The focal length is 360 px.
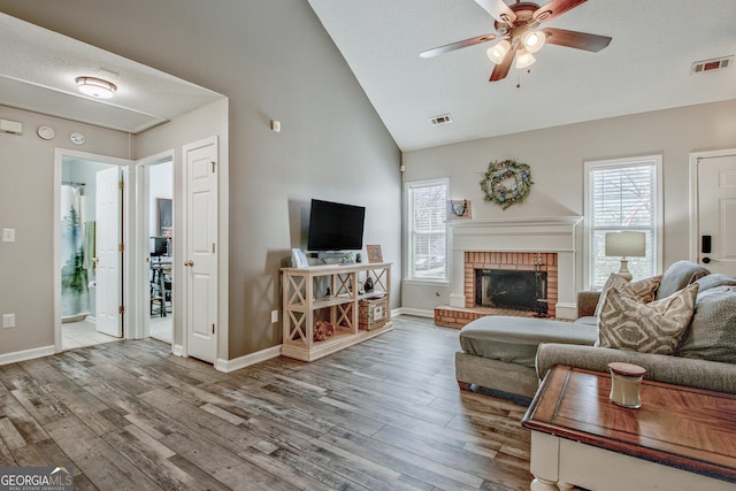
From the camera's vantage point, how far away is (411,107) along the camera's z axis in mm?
5070

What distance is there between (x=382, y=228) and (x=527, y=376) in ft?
10.9

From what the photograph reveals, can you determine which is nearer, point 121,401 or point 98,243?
point 121,401

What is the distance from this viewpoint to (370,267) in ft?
15.0

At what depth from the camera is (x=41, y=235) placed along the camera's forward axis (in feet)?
12.3

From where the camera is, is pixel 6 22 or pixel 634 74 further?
pixel 634 74

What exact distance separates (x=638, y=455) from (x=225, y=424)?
2.20 metres

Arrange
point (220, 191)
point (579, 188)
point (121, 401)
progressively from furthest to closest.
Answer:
point (579, 188) → point (220, 191) → point (121, 401)

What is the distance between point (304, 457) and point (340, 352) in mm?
1927

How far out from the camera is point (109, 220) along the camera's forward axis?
4.49 metres

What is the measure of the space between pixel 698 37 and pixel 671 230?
1.97 meters

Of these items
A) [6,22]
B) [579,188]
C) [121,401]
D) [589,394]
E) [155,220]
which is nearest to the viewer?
[589,394]

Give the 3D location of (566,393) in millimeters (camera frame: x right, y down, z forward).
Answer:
(811, 606, 1474)

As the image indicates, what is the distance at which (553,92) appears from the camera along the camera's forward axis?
430 centimetres

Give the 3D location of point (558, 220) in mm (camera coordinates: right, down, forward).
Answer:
(2429, -323, 4602)

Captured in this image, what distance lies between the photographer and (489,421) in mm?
2369

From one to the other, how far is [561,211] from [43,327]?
242 inches

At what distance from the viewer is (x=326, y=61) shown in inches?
176

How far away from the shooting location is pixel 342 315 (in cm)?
451

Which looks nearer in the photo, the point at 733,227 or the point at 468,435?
the point at 468,435

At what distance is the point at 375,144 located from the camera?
5.43 metres

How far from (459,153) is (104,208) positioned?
4.95m

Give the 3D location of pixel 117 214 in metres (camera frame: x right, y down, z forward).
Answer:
(-3.03, -0.38, 4.37)
